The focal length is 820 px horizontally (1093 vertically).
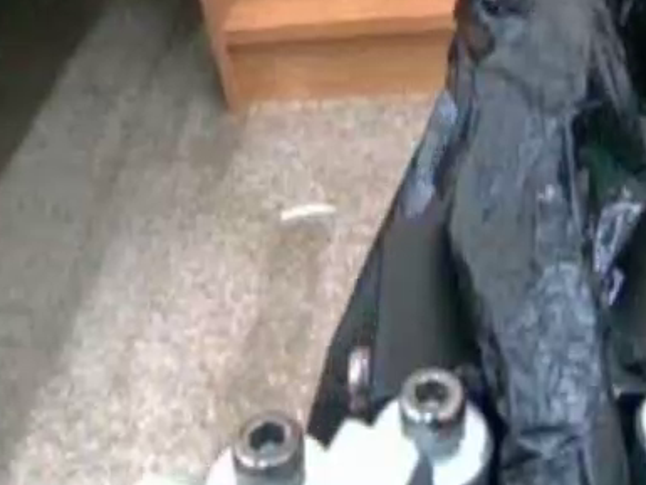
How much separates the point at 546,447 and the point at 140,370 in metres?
0.573

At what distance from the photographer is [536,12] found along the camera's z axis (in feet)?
0.389

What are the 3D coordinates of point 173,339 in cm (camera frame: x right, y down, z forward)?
(-11.2, 5.5, 64.8)

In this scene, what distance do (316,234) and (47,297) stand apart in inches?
8.83

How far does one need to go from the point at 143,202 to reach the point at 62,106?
181 millimetres

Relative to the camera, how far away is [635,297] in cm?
10.4

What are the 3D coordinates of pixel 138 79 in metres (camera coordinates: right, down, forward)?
(-0.191, -0.130, 0.884)

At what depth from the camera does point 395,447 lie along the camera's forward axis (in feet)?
0.286

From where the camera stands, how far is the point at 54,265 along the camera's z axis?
0.732m

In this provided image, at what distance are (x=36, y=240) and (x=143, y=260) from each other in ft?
0.366

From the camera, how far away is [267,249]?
2.256 ft

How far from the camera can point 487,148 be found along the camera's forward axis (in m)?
0.107

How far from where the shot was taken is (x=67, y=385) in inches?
25.32

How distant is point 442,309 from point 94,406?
1.819ft

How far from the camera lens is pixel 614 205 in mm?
109

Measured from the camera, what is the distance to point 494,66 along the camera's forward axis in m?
0.115

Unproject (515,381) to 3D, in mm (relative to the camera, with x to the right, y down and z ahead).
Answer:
(22, 12, 93)

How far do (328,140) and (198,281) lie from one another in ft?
0.524
